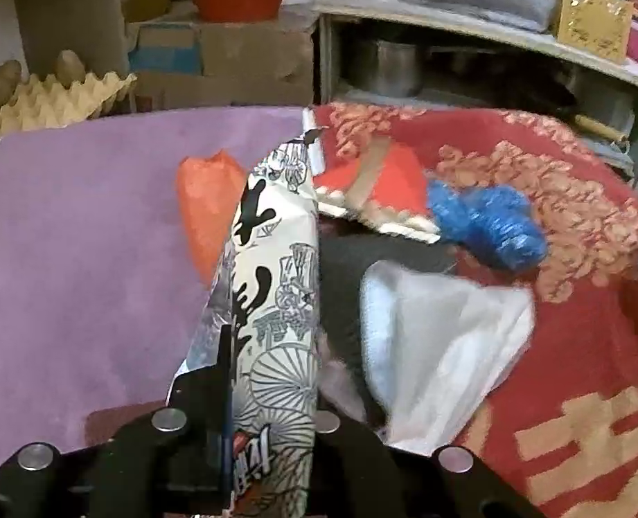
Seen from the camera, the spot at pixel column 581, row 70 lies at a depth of 77 centimeters.
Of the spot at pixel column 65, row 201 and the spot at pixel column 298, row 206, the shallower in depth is the spot at pixel column 298, row 206.
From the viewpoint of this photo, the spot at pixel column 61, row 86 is 63 centimeters away.
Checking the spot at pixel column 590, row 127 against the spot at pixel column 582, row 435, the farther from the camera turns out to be the spot at pixel column 590, row 127.
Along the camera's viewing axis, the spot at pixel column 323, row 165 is 35 centimeters out.
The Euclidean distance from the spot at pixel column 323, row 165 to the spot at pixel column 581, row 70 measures 81 centimeters.
